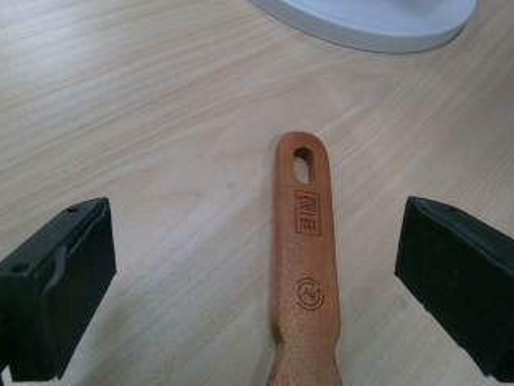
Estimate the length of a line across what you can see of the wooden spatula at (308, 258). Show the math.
Physical size ≈ 2.4 cm
Edges: (273, 258), (334, 258)
Size in the image = 334 − 273 = 61 px
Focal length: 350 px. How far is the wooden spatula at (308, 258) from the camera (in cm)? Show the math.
Depth = focal length × physical size / size in the image = 350 × 2.4 / 61 = 13.8 cm
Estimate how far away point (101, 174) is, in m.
0.148
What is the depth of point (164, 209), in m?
0.145
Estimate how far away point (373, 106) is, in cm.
19.6
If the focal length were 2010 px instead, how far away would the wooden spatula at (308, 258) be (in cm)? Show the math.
Depth = focal length × physical size / size in the image = 2010 × 2.4 / 61 = 79.1 cm
